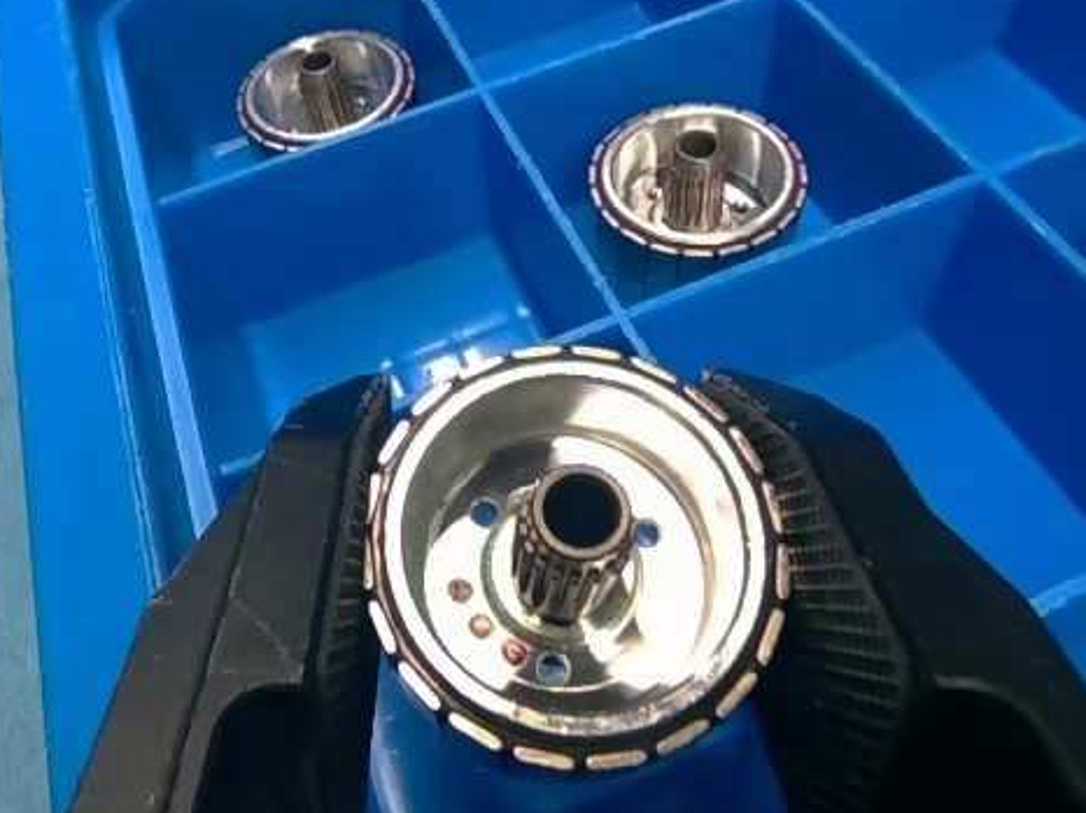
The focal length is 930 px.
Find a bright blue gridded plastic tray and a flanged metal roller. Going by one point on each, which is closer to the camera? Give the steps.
Bright blue gridded plastic tray: at (982, 78), depth ~ 18.4 cm
Flanged metal roller: at (579, 567), depth ~ 7.5 cm
Depths: 7.5 < 18.4
Answer: flanged metal roller
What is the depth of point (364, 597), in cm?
7.7
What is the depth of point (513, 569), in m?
0.081
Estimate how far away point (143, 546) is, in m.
0.099
